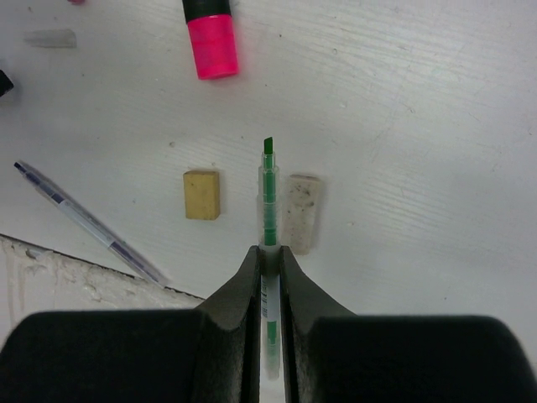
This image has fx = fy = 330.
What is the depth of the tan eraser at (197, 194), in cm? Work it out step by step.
True span ≈ 2.4 cm
Opposite edges: (184, 194), (220, 194)
Span in pixels = 220 - 184 = 36 px
Distance = focal length * true span / span in pixels = 330 * 2.4 / 36 = 22.0 cm
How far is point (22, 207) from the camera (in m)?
0.260
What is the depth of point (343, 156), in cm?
21.7
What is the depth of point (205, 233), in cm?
24.7
